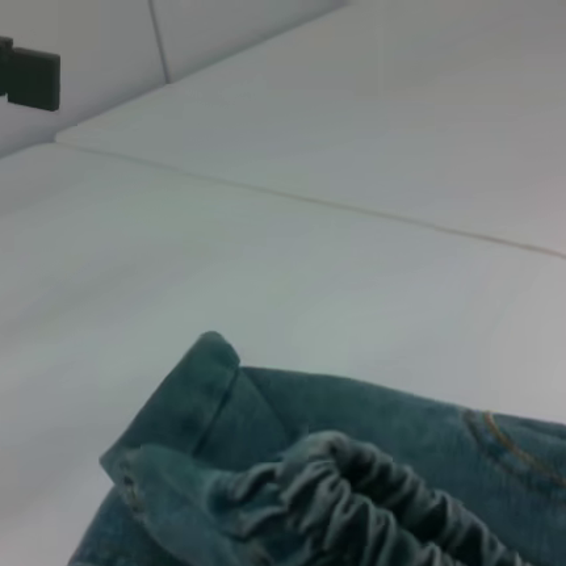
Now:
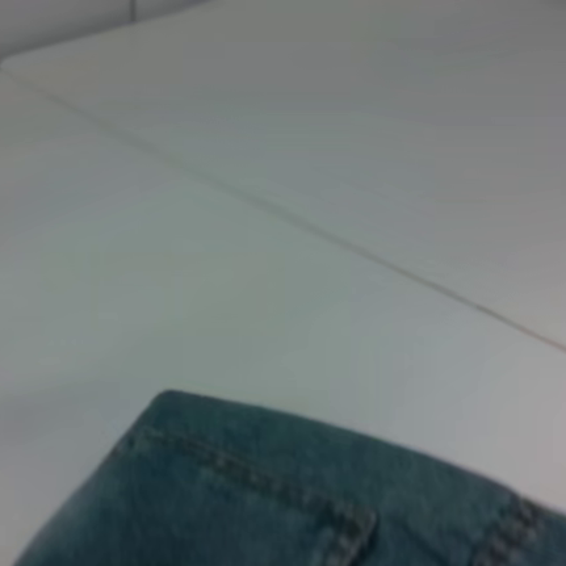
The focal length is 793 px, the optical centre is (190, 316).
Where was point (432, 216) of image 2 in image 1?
[469, 186]
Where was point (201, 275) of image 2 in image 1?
[259, 269]
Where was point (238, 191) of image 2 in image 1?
[284, 198]
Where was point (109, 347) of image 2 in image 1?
[185, 337]
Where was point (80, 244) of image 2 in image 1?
[148, 264]
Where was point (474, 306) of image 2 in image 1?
[518, 252]
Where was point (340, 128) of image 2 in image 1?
[372, 131]
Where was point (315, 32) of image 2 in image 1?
[338, 59]
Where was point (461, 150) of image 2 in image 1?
[490, 129]
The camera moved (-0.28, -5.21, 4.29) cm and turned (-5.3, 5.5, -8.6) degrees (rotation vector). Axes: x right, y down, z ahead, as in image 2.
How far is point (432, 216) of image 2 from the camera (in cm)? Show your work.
In image 1: (469, 186)
Lens distortion: small
Corrected for the turn = (469, 186) rotated by (5.3, -5.5, 8.6) degrees = (411, 152)
Parallax in y = 152 − 216 = -64 px
Pixels from centre = 152 − 316 = -164 px
Depth = (focal length × move down − pixels from centre × move ahead) ÷ parallax = (793 × (-5.21) − (-164) × 4.29) ÷ (-64) = (-4131.53 − (-703.56)) ÷ (-64) = -3427.97 ÷ (-64) = 53.6 cm
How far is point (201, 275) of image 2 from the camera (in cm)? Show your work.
In image 1: (259, 269)
Lens distortion: small
Corrected for the turn = (259, 269) rotated by (5.3, -5.5, 8.6) degrees = (195, 201)
Parallax in y = 201 − 275 = -74 px
Pixels from centre = 201 − 316 = -115 px
Depth = (focal length × move down − pixels from centre × move ahead) ÷ parallax = (793 × (-5.21) − (-115) × 4.29) ÷ (-74) = (-4131.53 − (-493.35)) ÷ (-74) = -3638.18 ÷ (-74) = 49.2 cm
